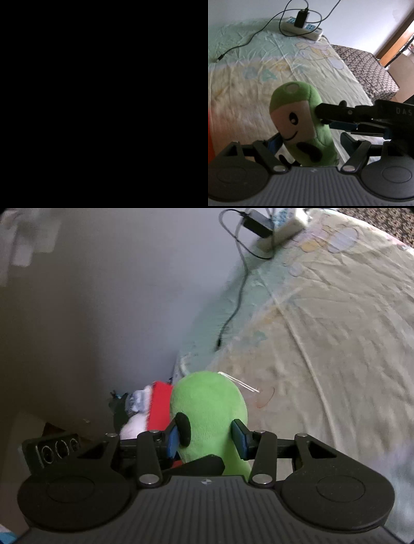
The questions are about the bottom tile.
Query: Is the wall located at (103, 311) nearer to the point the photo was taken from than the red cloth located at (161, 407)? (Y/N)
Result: N
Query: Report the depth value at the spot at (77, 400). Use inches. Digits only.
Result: 52.9
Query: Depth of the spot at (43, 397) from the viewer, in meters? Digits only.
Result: 1.381
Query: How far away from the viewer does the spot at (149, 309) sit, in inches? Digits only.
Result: 27.3
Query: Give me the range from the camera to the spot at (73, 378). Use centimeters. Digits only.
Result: 109.0
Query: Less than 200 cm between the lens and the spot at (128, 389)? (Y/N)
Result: Y
